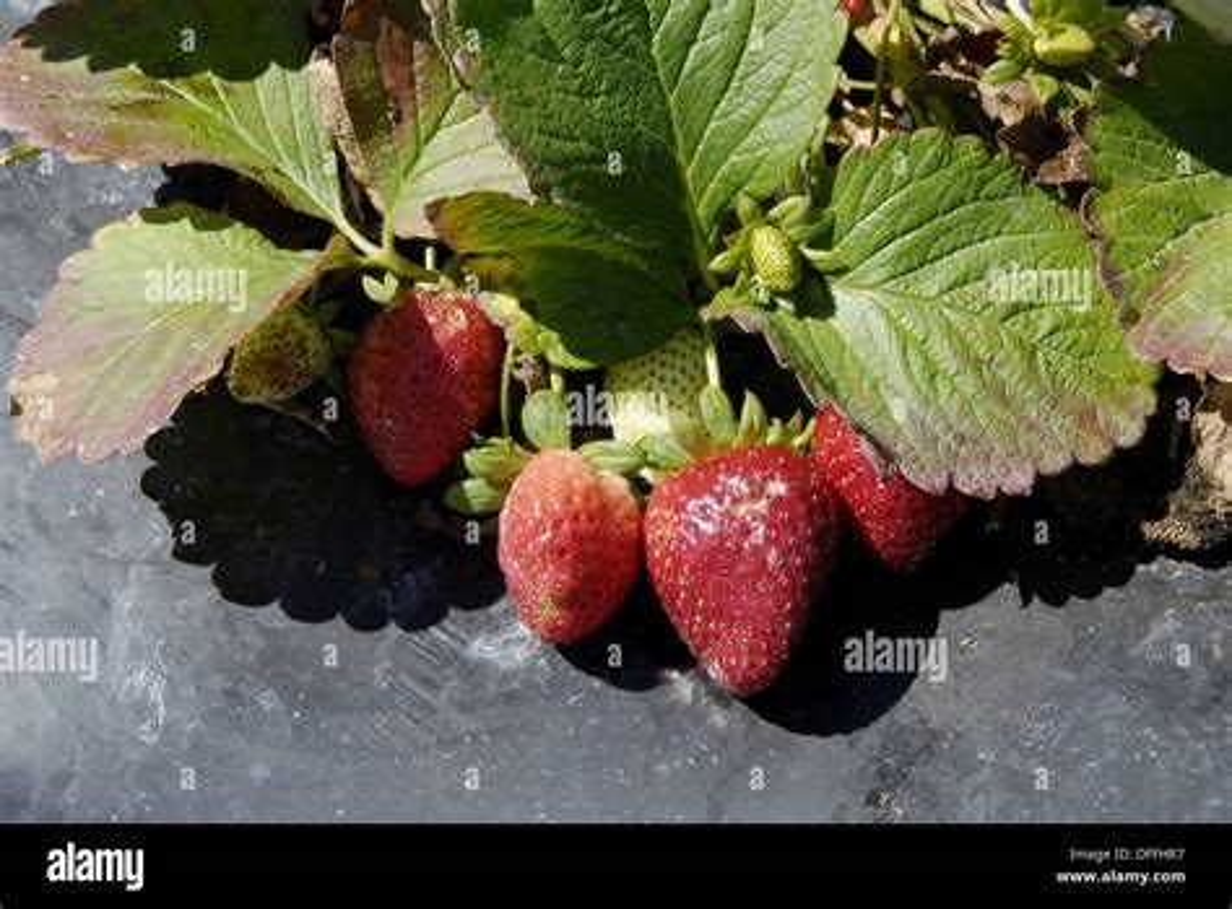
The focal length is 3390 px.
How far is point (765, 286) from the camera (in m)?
0.611
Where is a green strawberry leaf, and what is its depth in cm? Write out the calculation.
Pixel: (962, 323)
Edge pixels: (838, 172), (1092, 458)
Size in pixels = sqrt((1092 - 838)^2 + (458 - 172)^2) = 383 px
True size: about 6.9 cm
Distance = focal length * true size / size in pixels = 3390 * 6.9 / 383 = 61.1 cm
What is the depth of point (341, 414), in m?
0.641
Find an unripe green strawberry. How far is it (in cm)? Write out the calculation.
Pixel: (658, 388)
Edge pixels: (612, 432), (705, 346)
Size in pixels = sqrt((705 - 612)^2 + (432 - 346)^2) = 127 px
True size: about 2.3 cm
Distance = focal length * true size / size in pixels = 3390 * 2.3 / 127 = 61.4 cm
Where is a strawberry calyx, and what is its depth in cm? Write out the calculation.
Pixel: (515, 458)
Edge pixels: (445, 492), (638, 448)
Size in pixels = sqrt((638 - 445)^2 + (492 - 448)^2) = 198 px
True size: about 3.6 cm
Distance = focal length * true size / size in pixels = 3390 * 3.6 / 198 = 61.6 cm
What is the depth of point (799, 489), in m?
0.609
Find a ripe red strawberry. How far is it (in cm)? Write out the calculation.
Pixel: (742, 559)
Edge pixels: (731, 689), (752, 448)
Size in pixels = sqrt((752 - 731)^2 + (689 - 448)^2) = 242 px
True size: about 4.4 cm
Distance = focal length * true size / size in pixels = 3390 * 4.4 / 242 = 61.6 cm
